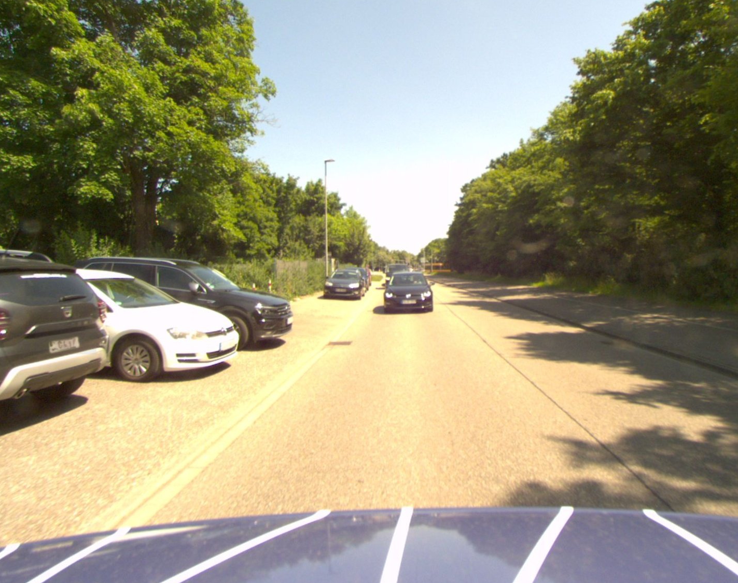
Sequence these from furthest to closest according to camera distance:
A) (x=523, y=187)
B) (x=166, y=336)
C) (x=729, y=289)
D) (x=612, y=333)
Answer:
(x=523, y=187) → (x=729, y=289) → (x=612, y=333) → (x=166, y=336)

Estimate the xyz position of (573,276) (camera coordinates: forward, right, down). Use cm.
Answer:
(2788, 1272, -90)

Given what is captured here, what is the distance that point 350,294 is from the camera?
22621 millimetres

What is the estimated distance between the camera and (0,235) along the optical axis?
1962 cm

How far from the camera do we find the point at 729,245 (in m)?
13.5

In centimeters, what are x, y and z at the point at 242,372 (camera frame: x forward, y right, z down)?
(813, -203, 133)

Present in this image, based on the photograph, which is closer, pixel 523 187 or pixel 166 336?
pixel 166 336

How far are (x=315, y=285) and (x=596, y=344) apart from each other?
17890mm

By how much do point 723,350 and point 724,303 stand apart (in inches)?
318

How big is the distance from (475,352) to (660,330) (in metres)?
5.29

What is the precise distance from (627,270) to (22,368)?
25958 millimetres

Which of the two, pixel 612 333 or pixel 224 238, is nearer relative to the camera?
pixel 612 333

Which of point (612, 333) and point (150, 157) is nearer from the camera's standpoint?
point (612, 333)

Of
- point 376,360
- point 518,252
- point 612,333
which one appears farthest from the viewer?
point 518,252

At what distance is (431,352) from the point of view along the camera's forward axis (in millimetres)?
9107

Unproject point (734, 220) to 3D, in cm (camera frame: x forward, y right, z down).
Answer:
(1665, 1394, -268)

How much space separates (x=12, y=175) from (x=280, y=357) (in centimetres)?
1042

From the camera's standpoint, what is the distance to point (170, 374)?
21.5ft

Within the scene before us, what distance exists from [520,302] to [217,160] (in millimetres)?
13362

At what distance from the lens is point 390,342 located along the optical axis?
36.3 feet

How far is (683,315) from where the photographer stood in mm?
12868

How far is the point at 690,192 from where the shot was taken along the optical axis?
16.3m

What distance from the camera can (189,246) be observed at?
19324 millimetres
